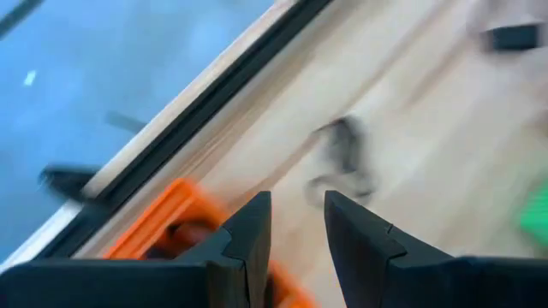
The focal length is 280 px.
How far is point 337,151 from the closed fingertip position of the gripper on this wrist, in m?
0.182

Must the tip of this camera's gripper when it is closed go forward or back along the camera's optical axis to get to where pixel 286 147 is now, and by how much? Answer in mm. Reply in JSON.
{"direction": "forward", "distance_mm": 174}

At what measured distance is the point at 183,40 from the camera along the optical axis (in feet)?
4.004

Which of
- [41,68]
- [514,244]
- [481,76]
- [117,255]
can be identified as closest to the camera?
[117,255]

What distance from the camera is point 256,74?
294 millimetres

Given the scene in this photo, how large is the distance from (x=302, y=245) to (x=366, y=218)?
20.4cm

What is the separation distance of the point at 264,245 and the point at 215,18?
4.397ft

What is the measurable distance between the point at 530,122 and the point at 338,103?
0.638ft

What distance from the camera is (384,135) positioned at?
282 millimetres

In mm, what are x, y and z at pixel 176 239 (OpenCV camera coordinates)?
(-95, 80, 266)

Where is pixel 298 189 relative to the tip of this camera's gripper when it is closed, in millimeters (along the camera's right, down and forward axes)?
(12, 14, 169)

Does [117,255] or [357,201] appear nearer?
[117,255]

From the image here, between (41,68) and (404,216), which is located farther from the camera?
(41,68)

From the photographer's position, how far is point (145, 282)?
35 millimetres

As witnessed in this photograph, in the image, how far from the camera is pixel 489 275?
36mm

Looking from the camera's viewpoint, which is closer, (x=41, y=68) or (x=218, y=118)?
(x=218, y=118)

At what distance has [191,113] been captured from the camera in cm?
27.9

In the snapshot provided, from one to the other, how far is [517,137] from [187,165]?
337 millimetres

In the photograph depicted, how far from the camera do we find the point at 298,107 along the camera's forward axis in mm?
289

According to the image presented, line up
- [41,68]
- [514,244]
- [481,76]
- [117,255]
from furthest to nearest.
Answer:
[41,68], [481,76], [514,244], [117,255]

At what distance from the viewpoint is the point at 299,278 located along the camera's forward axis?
26.7 cm

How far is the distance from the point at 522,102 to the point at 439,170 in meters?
0.114

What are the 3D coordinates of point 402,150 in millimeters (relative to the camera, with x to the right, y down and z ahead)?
(129, -6, 280)

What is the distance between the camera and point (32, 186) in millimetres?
1168

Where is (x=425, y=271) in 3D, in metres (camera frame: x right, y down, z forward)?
(0.026, 0.020, 0.047)

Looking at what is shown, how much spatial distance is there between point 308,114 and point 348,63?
0.070m

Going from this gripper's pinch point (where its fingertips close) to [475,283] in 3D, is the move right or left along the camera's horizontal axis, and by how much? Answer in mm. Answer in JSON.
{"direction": "right", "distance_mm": 17}
